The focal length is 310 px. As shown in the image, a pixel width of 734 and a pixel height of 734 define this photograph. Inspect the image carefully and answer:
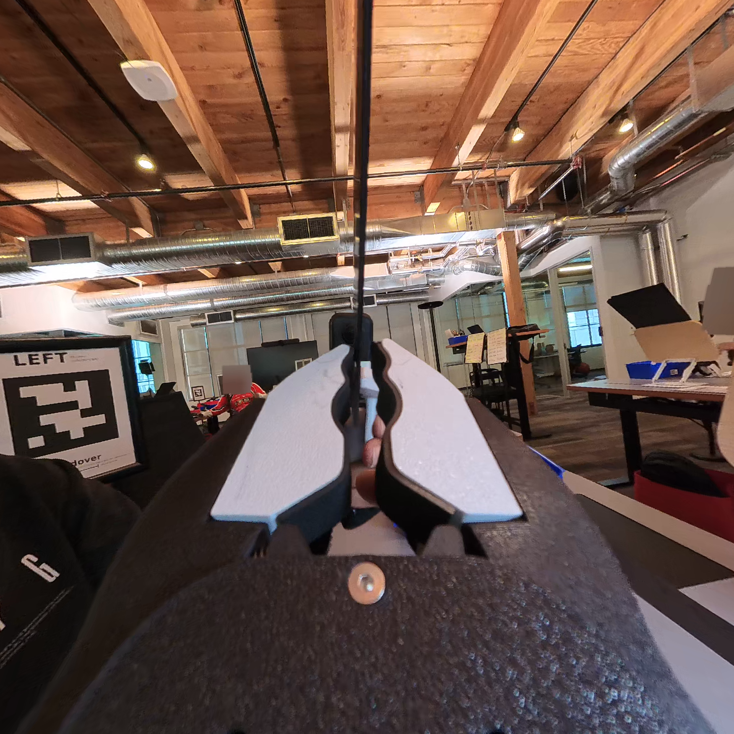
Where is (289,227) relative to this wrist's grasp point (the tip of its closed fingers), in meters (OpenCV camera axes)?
(-0.891, -1.605, 3.422)

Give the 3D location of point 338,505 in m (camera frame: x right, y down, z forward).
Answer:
(-0.007, 0.033, 0.072)

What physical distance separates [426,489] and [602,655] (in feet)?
0.11

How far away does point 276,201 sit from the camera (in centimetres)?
407.8

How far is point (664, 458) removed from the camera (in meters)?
1.49

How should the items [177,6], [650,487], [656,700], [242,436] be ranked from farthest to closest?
[177,6]
[650,487]
[242,436]
[656,700]

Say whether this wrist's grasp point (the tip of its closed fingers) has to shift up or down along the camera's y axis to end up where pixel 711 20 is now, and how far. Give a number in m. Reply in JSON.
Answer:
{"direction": "up", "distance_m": 2.374}

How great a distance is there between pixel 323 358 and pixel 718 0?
12.498 ft

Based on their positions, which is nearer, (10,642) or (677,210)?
(10,642)

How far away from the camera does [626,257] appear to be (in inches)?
175.53

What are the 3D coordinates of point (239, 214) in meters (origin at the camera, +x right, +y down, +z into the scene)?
(-1.532, -1.836, 3.711)

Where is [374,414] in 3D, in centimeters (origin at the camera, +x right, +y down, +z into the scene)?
(0.5, 3.3, 21.6)

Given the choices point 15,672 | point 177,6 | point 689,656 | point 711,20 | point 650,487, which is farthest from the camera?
point 711,20

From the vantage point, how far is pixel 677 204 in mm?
4002

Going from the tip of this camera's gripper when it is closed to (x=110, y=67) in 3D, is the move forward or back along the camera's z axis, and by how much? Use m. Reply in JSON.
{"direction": "forward", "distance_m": 2.096}

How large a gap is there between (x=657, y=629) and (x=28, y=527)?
64.5cm

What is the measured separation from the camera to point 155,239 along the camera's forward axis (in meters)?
3.54

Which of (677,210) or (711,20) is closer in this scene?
(711,20)

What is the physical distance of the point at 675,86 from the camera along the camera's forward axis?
3.05m

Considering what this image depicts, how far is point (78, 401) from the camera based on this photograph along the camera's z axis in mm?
623

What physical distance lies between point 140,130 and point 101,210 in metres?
1.30

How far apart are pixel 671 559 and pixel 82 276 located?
16.753 ft

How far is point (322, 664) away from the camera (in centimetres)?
4.1

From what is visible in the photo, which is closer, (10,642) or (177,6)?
(10,642)

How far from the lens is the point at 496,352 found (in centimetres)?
291.7

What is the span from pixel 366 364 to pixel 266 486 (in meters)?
0.12

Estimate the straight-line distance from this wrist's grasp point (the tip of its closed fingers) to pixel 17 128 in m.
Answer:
3.83
